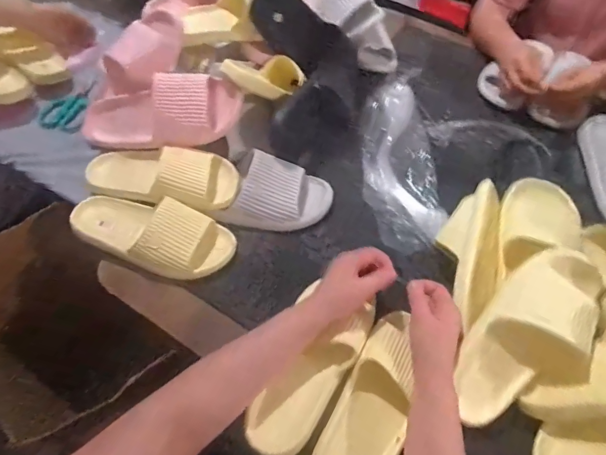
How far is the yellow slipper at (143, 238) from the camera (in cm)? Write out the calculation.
Opposite edges: (82, 201), (225, 265)
True span across the line of sight ≈ 23.5 cm
Span in the image = √((225 − 82)² + (265 − 201)²) = 157 px
Focal length ≈ 400 px
Depth = focal length × true span / span in the image = 400 × 23.5 / 157 = 59.9 cm
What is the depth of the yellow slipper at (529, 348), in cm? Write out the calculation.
Opposite edges: (585, 256), (465, 424)
True span across the line of sight ≈ 26.8 cm
Span in the image = √((585 − 465)² + (424 − 256)²) = 206 px
Depth = focal length × true span / span in the image = 400 × 26.8 / 206 = 52.0 cm
